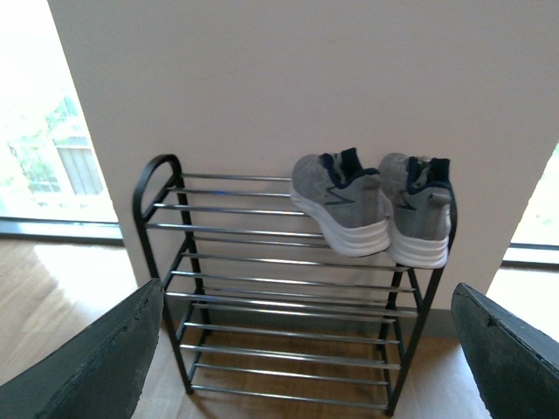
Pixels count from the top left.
The photo places the sneakers @ x=370, y=205 at a depth of 0.416 metres.
In camera coordinates, the spot at x=49, y=325 has a depth of 0.876 metres.
In the real scene, the sneakers @ x=370, y=205 and the spot at x=507, y=223 are separated by 0.396 metres, point to point.
